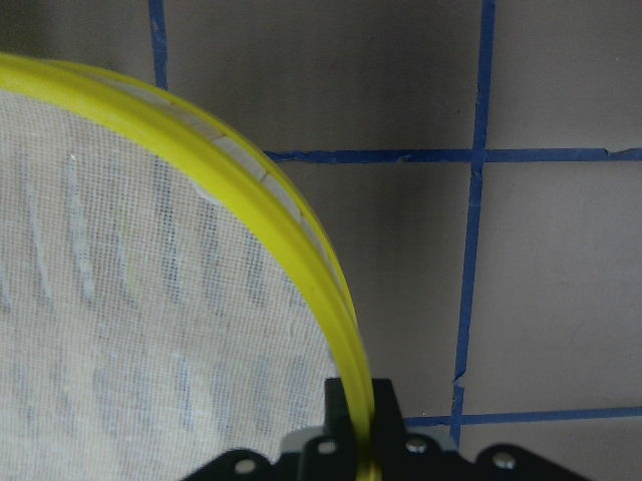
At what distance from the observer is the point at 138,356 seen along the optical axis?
0.548 feet

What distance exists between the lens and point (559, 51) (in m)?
0.34

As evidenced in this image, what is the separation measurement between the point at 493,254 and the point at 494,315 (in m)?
0.06

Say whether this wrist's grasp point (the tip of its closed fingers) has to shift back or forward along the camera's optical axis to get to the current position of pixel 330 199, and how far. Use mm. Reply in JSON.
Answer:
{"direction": "forward", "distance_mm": 204}

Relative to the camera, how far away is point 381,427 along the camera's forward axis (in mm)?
126

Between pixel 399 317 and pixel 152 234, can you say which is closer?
pixel 152 234

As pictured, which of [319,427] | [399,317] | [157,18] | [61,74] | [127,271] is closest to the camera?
[61,74]

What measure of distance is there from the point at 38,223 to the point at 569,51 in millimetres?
363

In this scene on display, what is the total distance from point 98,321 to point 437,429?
34.8 centimetres

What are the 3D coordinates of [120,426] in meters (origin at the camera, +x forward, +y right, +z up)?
(0.172, -0.075, -0.069)

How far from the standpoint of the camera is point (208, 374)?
0.17 meters

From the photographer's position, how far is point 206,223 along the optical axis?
14.7cm

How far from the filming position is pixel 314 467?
0.347ft

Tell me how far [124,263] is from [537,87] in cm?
32.4

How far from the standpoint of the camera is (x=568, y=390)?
0.42 m

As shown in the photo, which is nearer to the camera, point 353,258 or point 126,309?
point 126,309

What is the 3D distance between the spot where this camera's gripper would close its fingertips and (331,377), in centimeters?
1.4

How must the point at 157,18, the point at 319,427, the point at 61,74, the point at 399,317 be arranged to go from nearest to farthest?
1. the point at 61,74
2. the point at 319,427
3. the point at 157,18
4. the point at 399,317

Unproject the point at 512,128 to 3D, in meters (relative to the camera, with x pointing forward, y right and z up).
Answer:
(0.357, 0.145, 0.086)

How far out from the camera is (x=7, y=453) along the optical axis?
173mm

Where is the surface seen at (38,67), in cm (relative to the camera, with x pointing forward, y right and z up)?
(10.7, -6.6, 4.0)

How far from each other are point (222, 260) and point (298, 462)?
67mm

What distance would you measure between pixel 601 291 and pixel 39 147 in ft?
1.37

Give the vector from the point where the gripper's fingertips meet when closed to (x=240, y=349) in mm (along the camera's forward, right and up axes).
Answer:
(8, -42, 18)

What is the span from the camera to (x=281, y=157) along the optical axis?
0.35 m

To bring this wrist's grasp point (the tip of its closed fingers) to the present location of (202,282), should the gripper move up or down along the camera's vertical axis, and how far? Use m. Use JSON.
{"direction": "up", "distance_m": 0.044}

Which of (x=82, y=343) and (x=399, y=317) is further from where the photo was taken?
(x=399, y=317)
